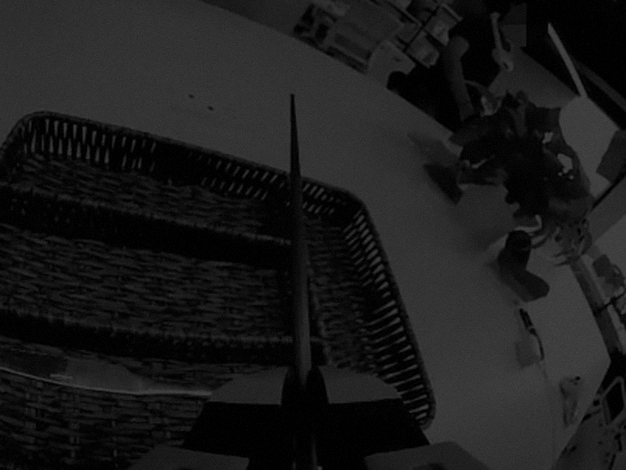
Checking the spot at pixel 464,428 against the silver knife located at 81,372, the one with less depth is the silver knife located at 81,372.
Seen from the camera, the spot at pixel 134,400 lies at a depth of 16.5 cm.
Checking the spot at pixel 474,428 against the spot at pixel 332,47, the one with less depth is the spot at pixel 474,428.
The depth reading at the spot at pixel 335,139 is 55.3 cm.
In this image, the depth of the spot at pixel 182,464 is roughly 5.6 cm.
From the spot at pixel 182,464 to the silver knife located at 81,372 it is 15.3 cm.
